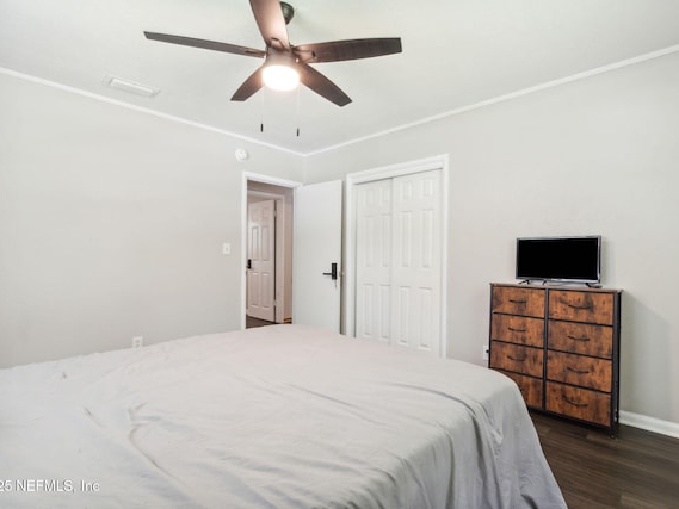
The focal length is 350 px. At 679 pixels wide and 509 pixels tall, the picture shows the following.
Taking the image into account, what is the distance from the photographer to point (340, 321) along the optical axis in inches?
162

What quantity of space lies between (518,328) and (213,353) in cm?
207

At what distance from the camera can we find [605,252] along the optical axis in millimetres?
2397

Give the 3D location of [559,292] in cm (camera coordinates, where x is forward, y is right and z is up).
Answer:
(232, 150, -26)

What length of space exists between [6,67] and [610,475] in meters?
4.61

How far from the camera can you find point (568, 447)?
2.03 meters

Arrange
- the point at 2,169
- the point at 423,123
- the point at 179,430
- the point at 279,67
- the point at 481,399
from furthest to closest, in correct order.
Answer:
the point at 423,123 > the point at 2,169 > the point at 279,67 > the point at 481,399 > the point at 179,430

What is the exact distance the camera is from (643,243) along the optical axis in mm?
2258

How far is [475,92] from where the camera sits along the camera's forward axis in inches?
110

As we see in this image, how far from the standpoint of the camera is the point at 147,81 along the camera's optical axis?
8.94 feet

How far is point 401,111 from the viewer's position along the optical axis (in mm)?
3187

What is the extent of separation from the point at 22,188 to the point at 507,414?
3466mm

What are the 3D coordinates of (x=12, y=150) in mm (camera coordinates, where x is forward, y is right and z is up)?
(2608, -2385, 759)

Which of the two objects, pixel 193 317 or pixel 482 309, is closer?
pixel 482 309

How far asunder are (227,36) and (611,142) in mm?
2667

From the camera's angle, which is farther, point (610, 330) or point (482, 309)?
point (482, 309)

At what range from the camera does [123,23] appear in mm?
2048

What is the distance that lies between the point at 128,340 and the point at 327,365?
2.37m

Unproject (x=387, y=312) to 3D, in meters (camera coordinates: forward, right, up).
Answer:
(3.77, 0.52, -0.64)

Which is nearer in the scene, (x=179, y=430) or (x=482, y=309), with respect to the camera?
(x=179, y=430)

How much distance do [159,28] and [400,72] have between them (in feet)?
5.10

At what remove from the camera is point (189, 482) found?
0.79 metres

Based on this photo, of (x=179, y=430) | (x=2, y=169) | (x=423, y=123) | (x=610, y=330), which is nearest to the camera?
(x=179, y=430)
